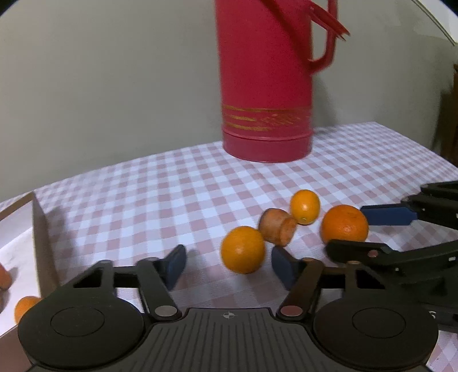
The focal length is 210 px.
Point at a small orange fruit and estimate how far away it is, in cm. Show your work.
Pixel: (304, 204)
Edge pixels: (305, 189), (305, 224)
Apparent size = 224 − 189 = 35 px
True size ≈ 3.2 cm
Depth = focal length × true size / apparent size = 210 × 3.2 / 35 = 19.2 cm
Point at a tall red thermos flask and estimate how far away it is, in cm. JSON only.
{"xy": [268, 66], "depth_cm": 23.0}
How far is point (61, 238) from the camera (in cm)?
19.2
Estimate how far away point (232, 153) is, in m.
0.33
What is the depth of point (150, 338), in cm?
4.7
